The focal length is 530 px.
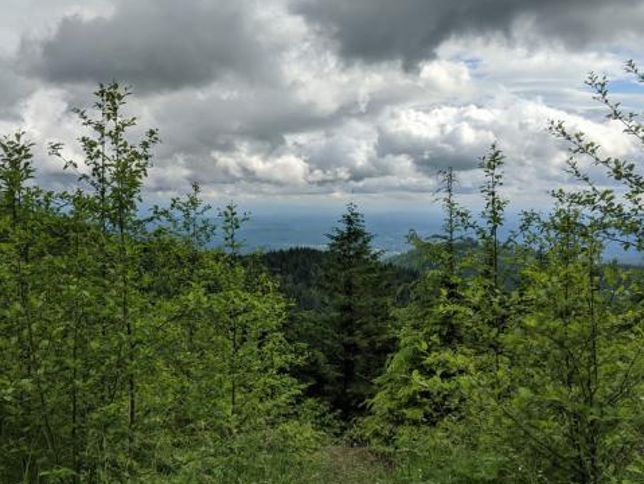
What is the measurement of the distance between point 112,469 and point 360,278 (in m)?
21.3

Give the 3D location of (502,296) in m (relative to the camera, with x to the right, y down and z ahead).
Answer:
(1.79, 0.54, 5.47)

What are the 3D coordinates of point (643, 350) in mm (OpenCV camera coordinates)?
(2932, 984, 5123)

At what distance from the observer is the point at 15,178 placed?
15.5ft

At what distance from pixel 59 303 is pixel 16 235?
723 millimetres

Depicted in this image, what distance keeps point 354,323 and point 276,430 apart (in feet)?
62.9

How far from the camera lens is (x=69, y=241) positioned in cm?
504

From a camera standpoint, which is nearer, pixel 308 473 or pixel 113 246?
pixel 113 246

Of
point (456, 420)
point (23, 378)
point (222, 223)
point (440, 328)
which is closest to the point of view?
point (23, 378)

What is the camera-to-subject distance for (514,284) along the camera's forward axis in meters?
8.16

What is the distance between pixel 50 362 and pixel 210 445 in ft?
6.13

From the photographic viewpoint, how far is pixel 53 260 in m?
4.60

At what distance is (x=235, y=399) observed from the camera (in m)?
10.2

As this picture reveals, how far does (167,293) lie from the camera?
12.5m

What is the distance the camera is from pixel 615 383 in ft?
16.5

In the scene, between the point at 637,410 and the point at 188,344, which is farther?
the point at 188,344

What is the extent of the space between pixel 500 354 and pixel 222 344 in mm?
4311

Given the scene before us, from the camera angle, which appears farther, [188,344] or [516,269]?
[516,269]

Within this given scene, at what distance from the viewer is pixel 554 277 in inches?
189

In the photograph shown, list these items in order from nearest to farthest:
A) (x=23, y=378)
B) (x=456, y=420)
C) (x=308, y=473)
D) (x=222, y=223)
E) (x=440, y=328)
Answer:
(x=23, y=378) → (x=308, y=473) → (x=456, y=420) → (x=440, y=328) → (x=222, y=223)

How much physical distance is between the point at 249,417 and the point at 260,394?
2.52 metres

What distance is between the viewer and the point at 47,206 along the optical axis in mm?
5038

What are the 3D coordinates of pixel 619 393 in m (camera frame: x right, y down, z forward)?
(2.64, 1.34, 5.00)
